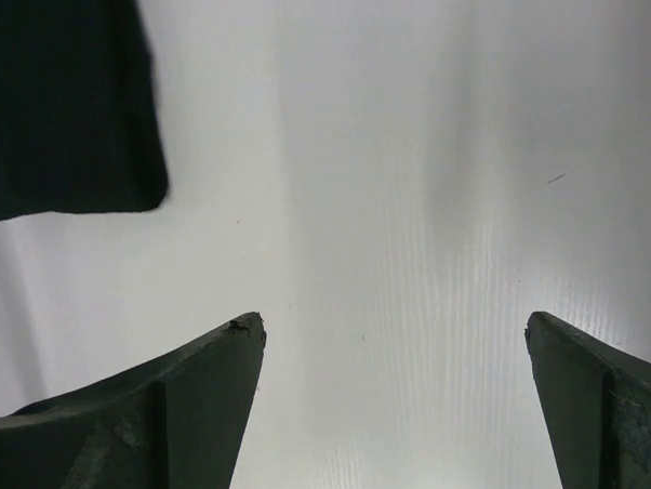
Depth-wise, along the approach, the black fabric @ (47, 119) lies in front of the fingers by 27.3 centimeters.
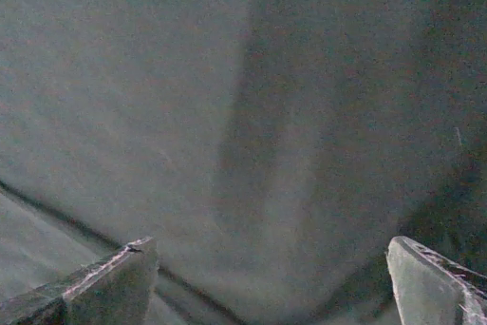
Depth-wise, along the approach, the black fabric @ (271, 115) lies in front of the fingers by 5.3 centimeters.
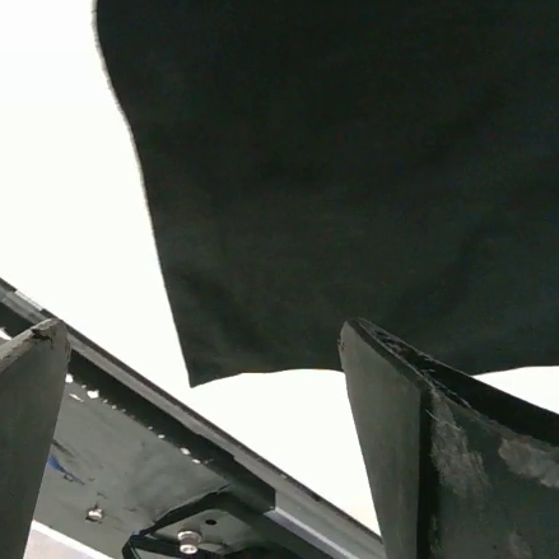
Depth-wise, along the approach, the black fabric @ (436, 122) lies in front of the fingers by 5.0 centimeters.
